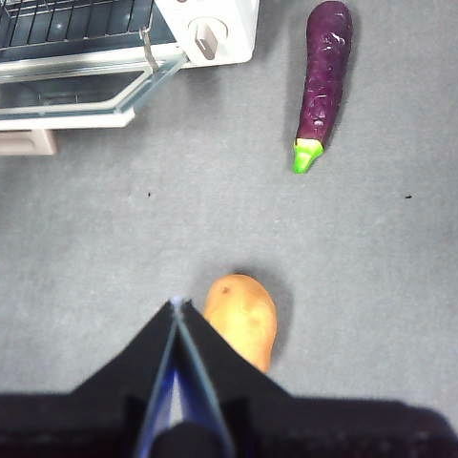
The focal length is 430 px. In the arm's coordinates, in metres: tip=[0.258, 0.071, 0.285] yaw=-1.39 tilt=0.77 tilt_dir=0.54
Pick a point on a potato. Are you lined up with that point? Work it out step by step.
Potato: pixel (242, 320)
Spot straight below the gripper: (279, 357)
Error right in the image ≈ -0.021 m
Error up in the image ≈ 0.025 m
Image right, in the arm's axes = (cos(yaw), sin(yaw)) = (cos(-1.39), sin(-1.39)) = (0.180, -0.984)
Image up, in the arm's axes = (-sin(yaw), cos(yaw)) = (0.984, 0.180)
Move = error right * image right + error up * image up = -0.021 * (0.180, -0.984) + 0.025 * (0.984, 0.180) = (0.021, 0.025) m
New position = tip + move = (0.258, 0.071) + (0.021, 0.025) = (0.279, 0.096) m
Length of the move = sqrt(0.021^2 + 0.025^2) = 0.033 m
Lined up (within 0.02 m)? 0.033 >= 0.02, so no
